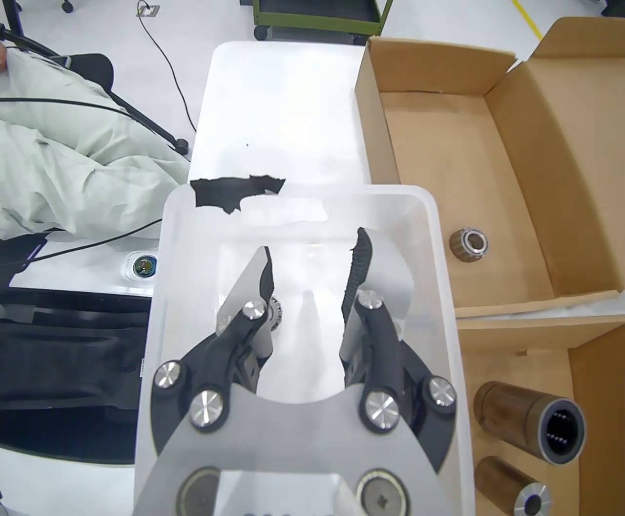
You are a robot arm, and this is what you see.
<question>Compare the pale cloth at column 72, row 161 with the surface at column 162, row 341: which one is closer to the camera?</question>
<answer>surface at column 162, row 341</answer>
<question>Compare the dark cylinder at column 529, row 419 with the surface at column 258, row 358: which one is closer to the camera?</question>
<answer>surface at column 258, row 358</answer>
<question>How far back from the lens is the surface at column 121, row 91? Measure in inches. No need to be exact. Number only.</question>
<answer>40</answer>
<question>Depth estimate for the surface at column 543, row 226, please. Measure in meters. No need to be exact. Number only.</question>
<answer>0.25</answer>
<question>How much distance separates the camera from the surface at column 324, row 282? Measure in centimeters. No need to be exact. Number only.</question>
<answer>25</answer>
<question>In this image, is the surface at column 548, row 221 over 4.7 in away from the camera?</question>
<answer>Yes</answer>
